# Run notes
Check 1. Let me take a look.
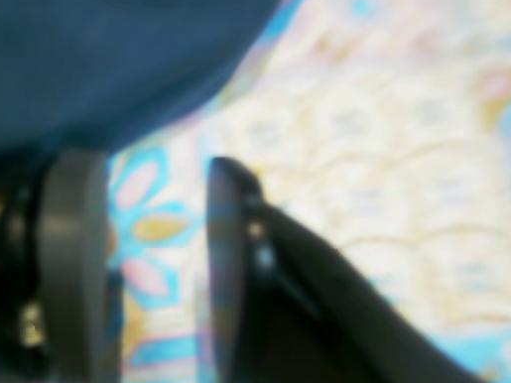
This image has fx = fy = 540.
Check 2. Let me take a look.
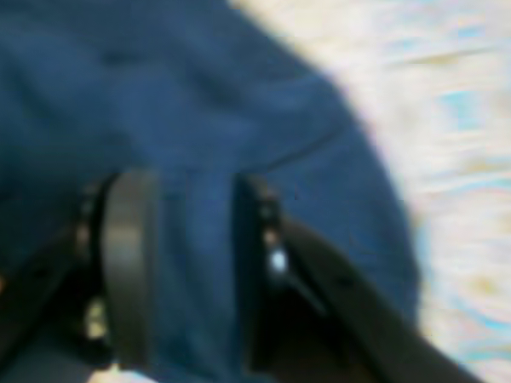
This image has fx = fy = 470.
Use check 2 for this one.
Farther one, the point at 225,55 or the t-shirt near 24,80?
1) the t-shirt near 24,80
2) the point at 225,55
2
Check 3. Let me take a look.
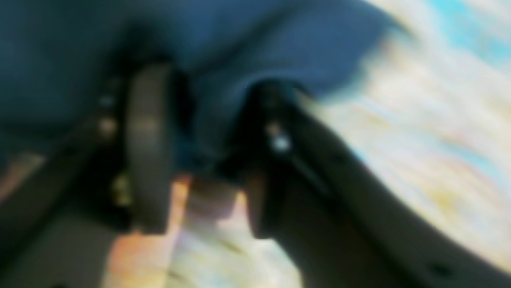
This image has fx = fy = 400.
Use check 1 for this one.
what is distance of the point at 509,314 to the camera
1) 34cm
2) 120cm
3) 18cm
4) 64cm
3
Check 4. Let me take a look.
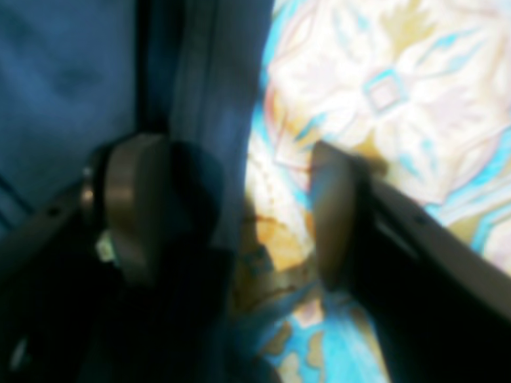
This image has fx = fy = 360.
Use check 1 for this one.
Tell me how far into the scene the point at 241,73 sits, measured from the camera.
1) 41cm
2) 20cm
2
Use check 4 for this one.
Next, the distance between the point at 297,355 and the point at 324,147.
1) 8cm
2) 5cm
1
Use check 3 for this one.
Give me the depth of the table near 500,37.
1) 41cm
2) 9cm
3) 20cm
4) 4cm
3
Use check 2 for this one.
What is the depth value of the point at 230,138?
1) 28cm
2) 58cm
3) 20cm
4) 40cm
1
